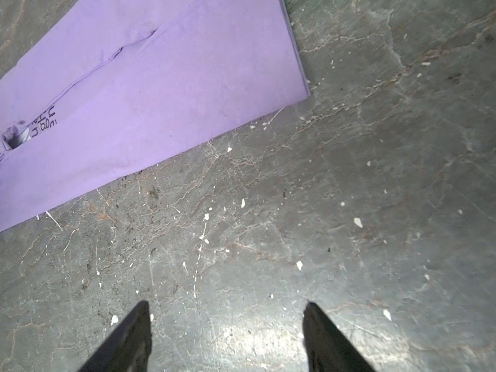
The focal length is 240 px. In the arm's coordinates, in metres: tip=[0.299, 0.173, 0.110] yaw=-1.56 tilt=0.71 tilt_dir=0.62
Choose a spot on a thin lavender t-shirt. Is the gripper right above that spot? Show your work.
Thin lavender t-shirt: pixel (168, 59)
Spot straight below the gripper: (282, 258)
Gap right in the image: about -0.108 m
Gap up in the image: about 0.173 m
Image right, in the arm's axes = (cos(yaw), sin(yaw)) = (cos(-1.56), sin(-1.56)) = (0.011, -1.000)
Image up, in the arm's axes = (-sin(yaw), cos(yaw)) = (1.000, 0.011)
Move = gap right * image right + gap up * image up = -0.108 * (0.011, -1.000) + 0.173 * (1.000, 0.011) = (0.172, 0.110) m
Goal = tip + move = (0.299, 0.173) + (0.172, 0.110) = (0.471, 0.283) m
Length of the move = sqrt(0.172^2 + 0.110^2) = 0.204 m
Lined up (within 0.02 m)? 0.204 >= 0.02, so no
